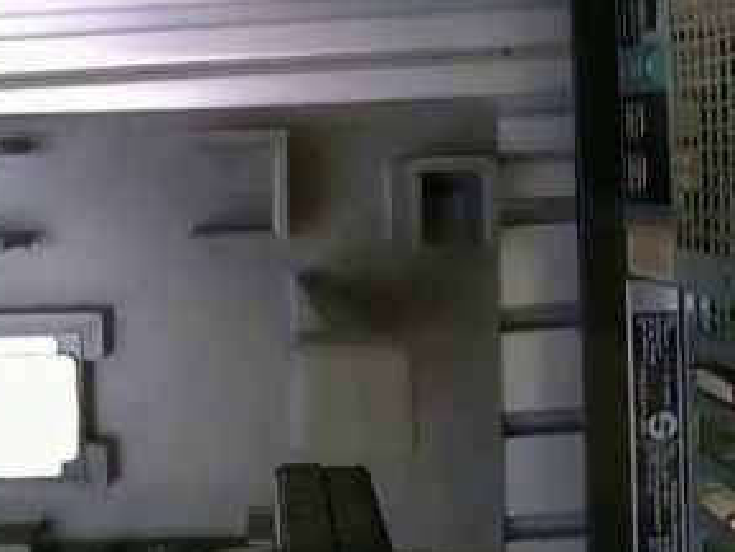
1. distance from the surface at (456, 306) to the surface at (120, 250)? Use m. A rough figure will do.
0.12 m.
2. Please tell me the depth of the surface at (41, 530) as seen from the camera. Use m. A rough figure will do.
0.35 m.
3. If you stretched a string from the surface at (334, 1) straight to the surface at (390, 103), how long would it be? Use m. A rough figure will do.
0.04 m.
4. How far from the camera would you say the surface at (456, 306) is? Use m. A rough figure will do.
0.37 m.
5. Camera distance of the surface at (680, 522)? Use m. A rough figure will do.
0.37 m.
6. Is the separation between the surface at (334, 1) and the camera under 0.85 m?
Yes.
